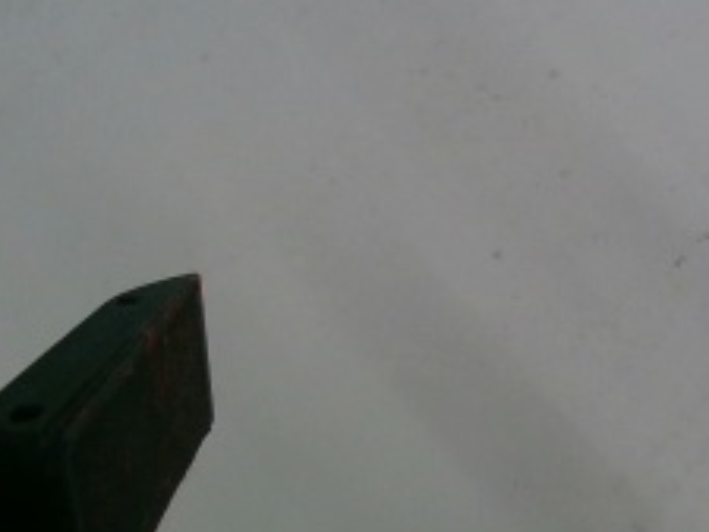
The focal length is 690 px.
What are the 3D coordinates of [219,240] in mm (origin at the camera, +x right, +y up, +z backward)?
(-47, 9, -249)

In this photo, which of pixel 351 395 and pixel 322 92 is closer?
pixel 351 395

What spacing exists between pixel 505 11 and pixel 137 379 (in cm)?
21.5

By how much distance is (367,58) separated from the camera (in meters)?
0.25

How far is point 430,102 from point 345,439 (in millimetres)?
122

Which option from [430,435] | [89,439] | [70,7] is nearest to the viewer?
[89,439]

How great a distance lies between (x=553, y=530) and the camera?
0.21 metres

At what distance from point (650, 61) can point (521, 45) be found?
47 mm

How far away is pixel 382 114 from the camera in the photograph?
24.9cm

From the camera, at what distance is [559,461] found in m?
0.22

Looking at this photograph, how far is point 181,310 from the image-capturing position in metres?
0.09

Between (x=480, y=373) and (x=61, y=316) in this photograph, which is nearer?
(x=480, y=373)

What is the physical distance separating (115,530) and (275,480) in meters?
0.16

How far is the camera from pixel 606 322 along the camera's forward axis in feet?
0.73

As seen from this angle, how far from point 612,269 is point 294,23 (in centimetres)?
14.8

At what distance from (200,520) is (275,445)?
0.04 m

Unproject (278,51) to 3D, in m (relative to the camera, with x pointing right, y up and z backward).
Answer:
(-0.028, 0.080, -0.261)

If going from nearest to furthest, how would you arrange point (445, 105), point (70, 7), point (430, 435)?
point (430, 435), point (445, 105), point (70, 7)

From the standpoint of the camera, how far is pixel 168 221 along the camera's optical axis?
254 mm

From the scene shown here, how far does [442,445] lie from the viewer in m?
0.22

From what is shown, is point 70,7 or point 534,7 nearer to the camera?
point 534,7

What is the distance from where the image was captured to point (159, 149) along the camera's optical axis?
0.853 ft

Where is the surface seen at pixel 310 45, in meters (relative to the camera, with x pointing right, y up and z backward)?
(-0.016, 0.082, -0.259)
